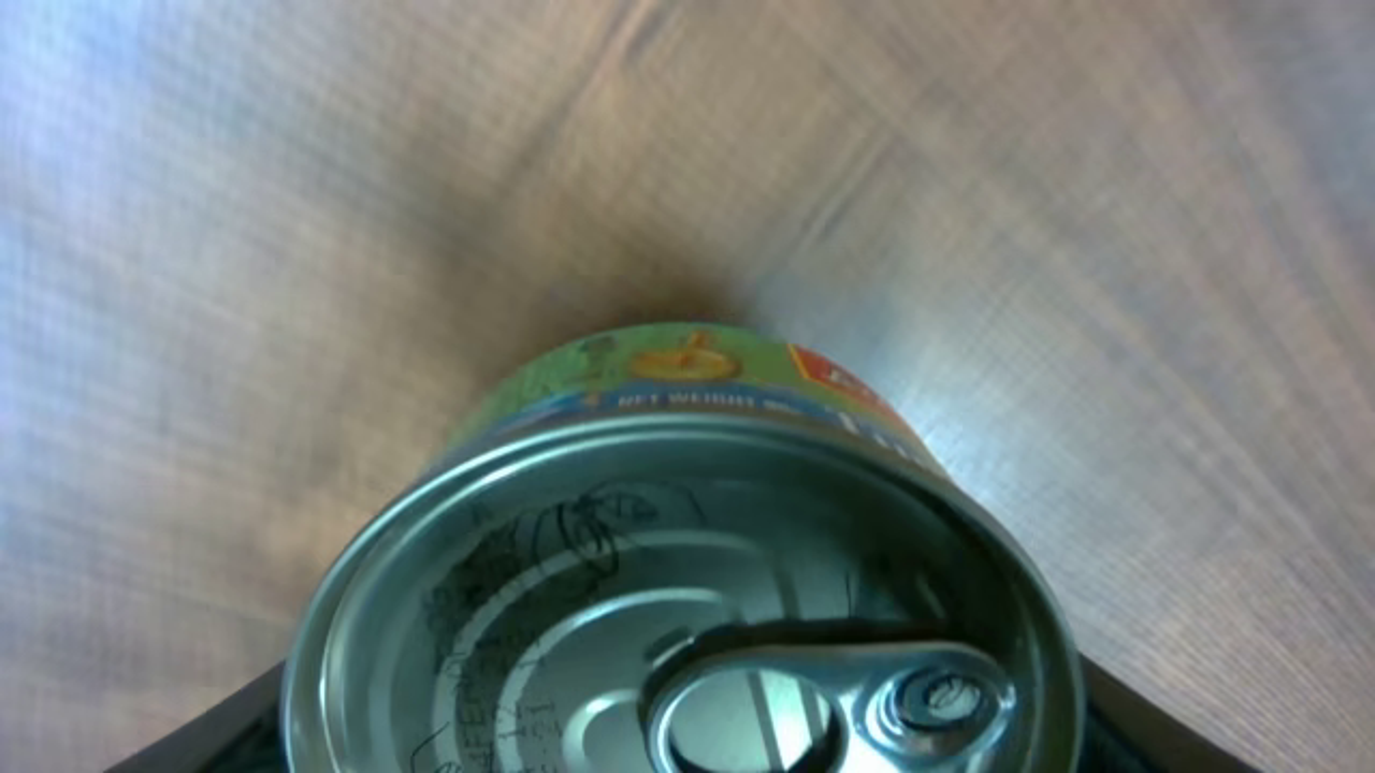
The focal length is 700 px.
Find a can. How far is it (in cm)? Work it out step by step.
Location: (690, 580)
Endpoints: (346, 548), (1017, 548)
Size in pixels = 1017 - 346 = 671 px
Actual size: about 5.6 cm
Distance = focal length * actual size / size in pixels = 700 * 5.6 / 671 = 5.8 cm
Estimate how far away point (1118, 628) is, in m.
0.163
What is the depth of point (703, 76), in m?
0.088
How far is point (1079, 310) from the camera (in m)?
0.123
